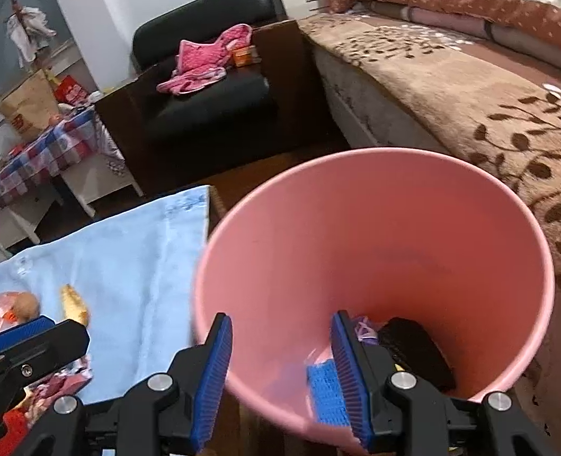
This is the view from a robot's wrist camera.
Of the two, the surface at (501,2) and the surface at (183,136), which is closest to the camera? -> the surface at (501,2)
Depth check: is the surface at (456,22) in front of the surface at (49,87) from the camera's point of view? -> yes
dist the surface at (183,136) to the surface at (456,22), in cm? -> 109.4 centimeters
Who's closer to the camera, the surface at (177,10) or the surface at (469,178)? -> the surface at (469,178)
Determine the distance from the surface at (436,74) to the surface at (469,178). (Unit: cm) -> 29.6 centimeters
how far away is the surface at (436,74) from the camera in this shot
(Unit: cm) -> 41.5 centimeters
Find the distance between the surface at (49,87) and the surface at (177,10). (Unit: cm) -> 90.4 centimeters
